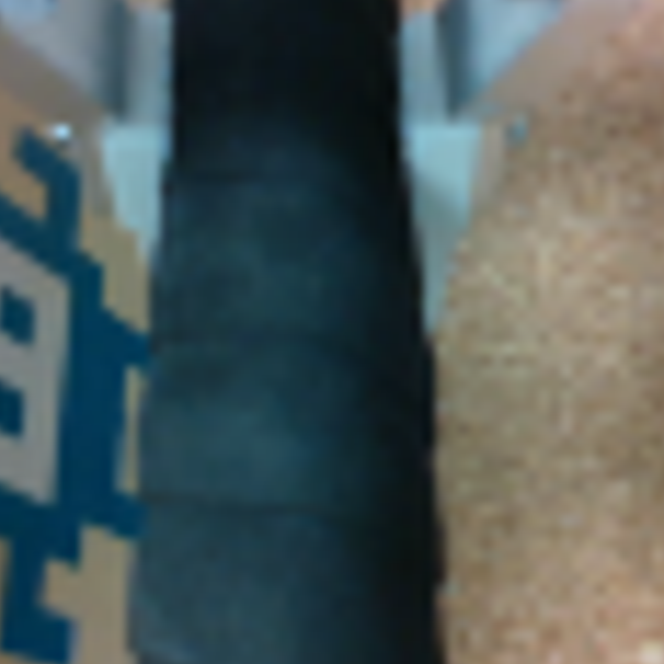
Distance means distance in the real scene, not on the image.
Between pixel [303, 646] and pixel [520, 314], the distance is 18.8 cm.
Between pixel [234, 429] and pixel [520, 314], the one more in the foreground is pixel [234, 429].
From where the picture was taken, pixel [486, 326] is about 29.1 cm away.
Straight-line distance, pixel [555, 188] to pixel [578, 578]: 9.8 cm.
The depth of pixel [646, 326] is 27.0 cm.
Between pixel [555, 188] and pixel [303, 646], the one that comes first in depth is pixel [303, 646].
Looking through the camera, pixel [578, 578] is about 25.4 cm away.
